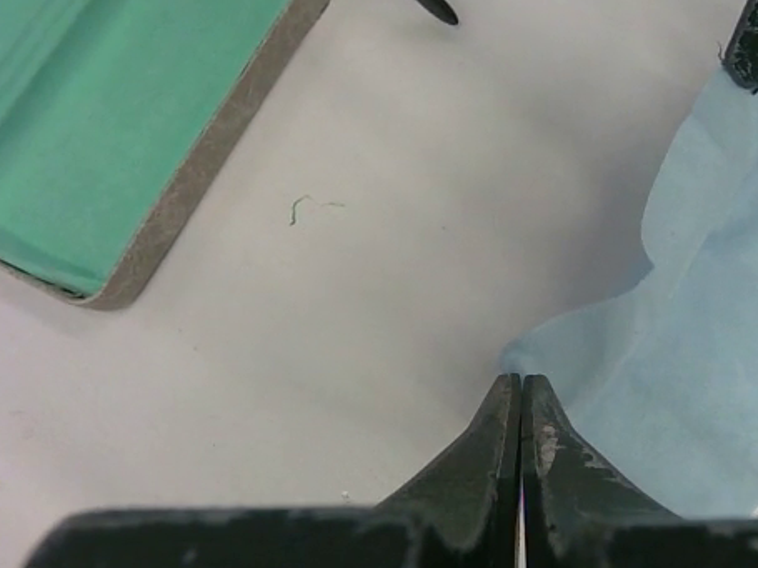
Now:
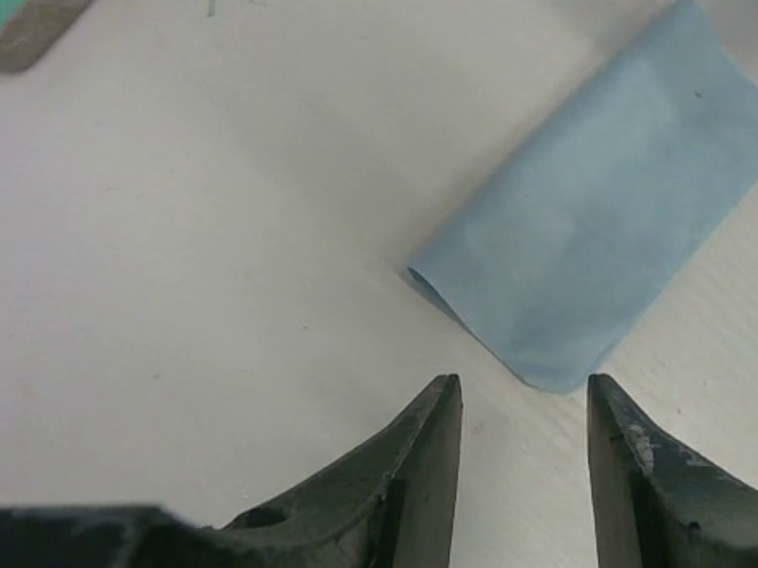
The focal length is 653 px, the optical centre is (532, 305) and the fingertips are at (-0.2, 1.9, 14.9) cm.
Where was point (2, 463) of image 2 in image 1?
out of view
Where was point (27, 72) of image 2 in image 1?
[132, 307]
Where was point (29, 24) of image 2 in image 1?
[129, 270]
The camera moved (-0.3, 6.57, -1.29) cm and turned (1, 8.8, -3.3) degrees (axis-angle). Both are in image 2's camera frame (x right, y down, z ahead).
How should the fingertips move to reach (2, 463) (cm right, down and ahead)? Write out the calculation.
In image 1: out of view, so can't triangulate
Estimated depth ~ 17.0 cm
Right of the camera ~ -14.0 cm
Down from the camera ~ 4.2 cm
Offset = (right, down, depth) - fingertips = (-14.0, 4.2, 17.0) - (-0.2, 1.9, 14.9) = (-13.8, 2.3, 2.1) cm
Between the fingers? no
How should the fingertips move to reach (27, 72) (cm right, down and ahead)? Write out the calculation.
In image 1: (132, 307)
Lens distortion: small
With the camera's turn undone = (132, 307) rotated by (-1, -8.8, 3.3) degrees = (-21, 290)
Shift in y = 290 - 72 = 218 px
Pixels from centre = 290 - 305 = -15 px
Depth = (focal length * move down - pixels from centre * move ahead) / shift = (653 * 6.57 - (-15) * (-1.29)) / 218 = (4290.21 - 19.35) / 218 = 4270.86 / 218 = 19.6 cm
Right of the camera ~ -15.4 cm
Down from the camera ~ -7.1 cm
Offset = (right, down, depth) - fingertips = (-15.4, -7.1, 19.6) - (-0.2, 1.9, 14.9) = (-15.2, -9.0, 4.7) cm
Between the fingers? no
